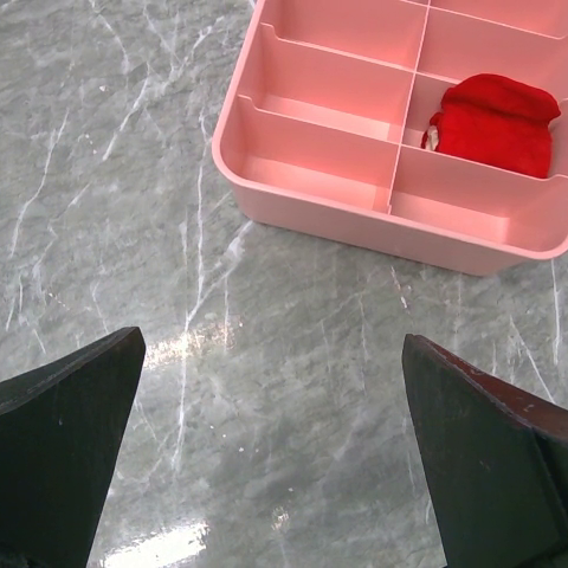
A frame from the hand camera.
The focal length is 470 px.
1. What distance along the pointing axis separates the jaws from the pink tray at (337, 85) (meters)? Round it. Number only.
0.27
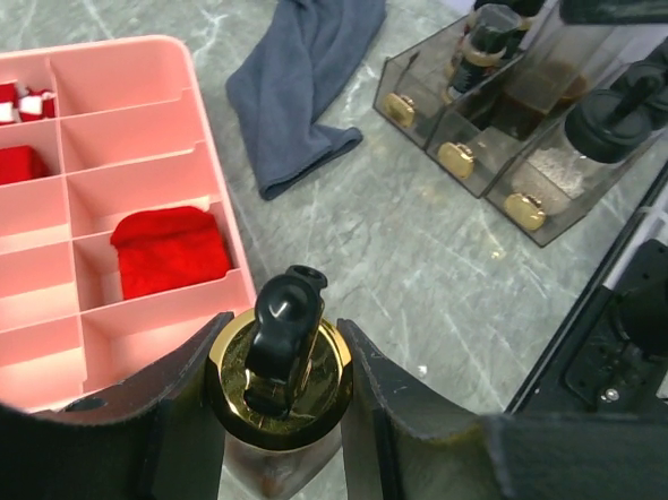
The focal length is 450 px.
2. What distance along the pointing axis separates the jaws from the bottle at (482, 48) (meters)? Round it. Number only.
0.36
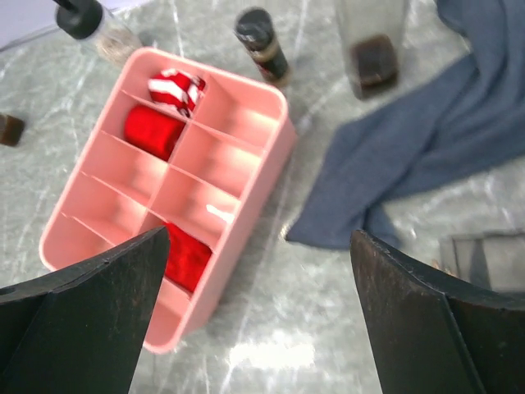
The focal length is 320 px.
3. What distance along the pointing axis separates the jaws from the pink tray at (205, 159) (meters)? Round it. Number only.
0.24
